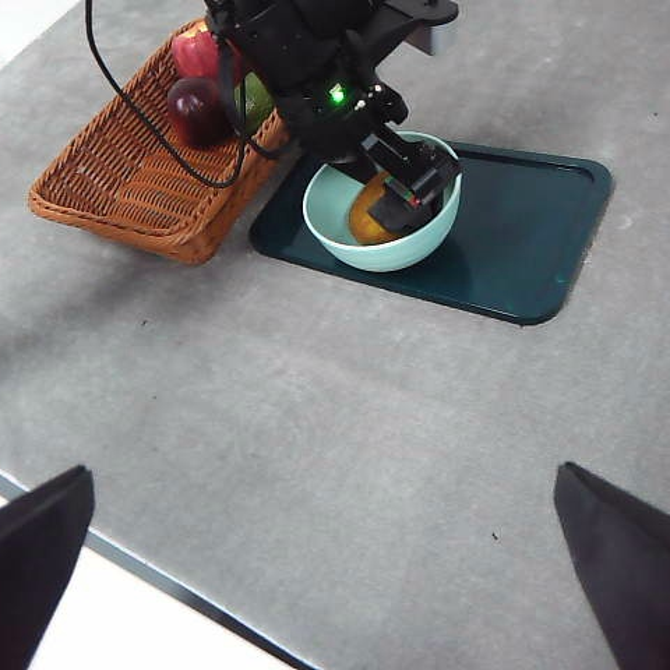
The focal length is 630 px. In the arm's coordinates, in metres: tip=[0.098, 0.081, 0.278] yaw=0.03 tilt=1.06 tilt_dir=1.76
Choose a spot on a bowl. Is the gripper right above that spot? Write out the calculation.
Bowl: pixel (334, 242)
Where the gripper would land: below the image
Offset right in the image ≈ -0.054 m
Offset up in the image ≈ 0.298 m
Image right, in the arm's axes = (cos(yaw), sin(yaw)) = (cos(0.03), sin(0.03)) = (1.000, 0.030)
Image up, in the arm's axes = (-sin(yaw), cos(yaw)) = (-0.030, 1.000)
Move = offset right × image right + offset up × image up = -0.054 × (1.000, 0.030) + 0.298 × (-0.030, 1.000) = (-0.063, 0.296) m
Target = tip + move = (0.098, 0.081) + (-0.063, 0.296) = (0.035, 0.377) m
Length of the move = √((-0.063)² + 0.296²) = 0.303 m
Lined up (within 0.02 m)? 0.303 ≥ 0.02, so no
